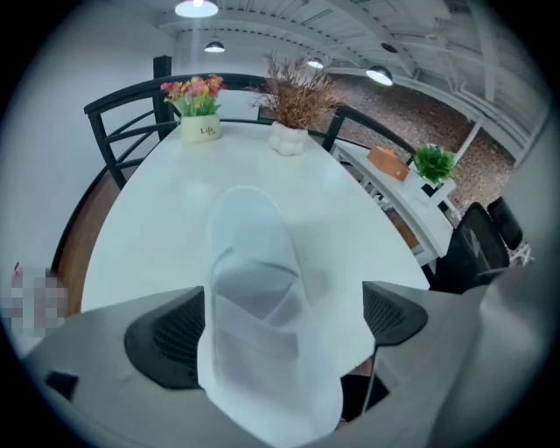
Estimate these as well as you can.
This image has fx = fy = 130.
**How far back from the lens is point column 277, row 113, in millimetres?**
288 millimetres.

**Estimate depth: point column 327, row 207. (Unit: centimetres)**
24.6 centimetres.

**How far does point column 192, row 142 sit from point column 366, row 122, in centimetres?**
113.6 centimetres.

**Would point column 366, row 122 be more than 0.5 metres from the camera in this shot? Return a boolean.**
True

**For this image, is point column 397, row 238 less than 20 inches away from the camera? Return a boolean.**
True

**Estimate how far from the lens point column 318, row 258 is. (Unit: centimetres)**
17.2 centimetres.

